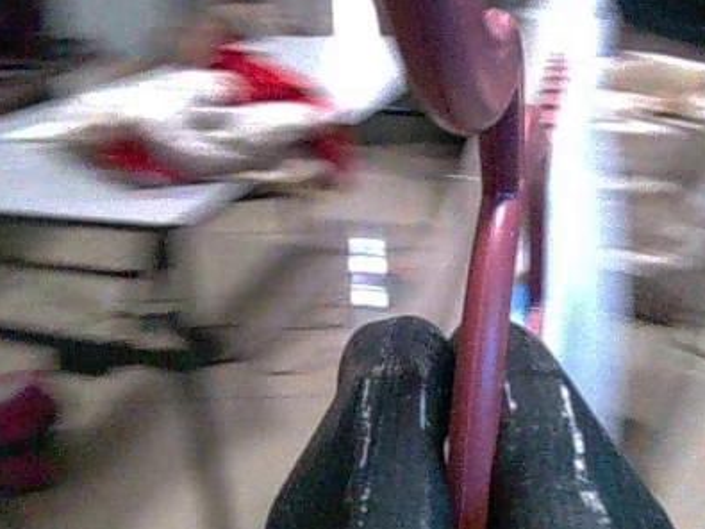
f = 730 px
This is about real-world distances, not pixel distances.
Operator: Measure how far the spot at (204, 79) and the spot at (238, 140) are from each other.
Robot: 6.6 inches
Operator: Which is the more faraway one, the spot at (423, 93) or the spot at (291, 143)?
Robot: The spot at (291, 143)
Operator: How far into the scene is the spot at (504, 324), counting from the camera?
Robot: 2.9 inches
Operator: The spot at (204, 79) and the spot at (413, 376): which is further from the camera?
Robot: The spot at (204, 79)
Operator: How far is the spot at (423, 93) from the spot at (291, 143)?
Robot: 37.8 inches
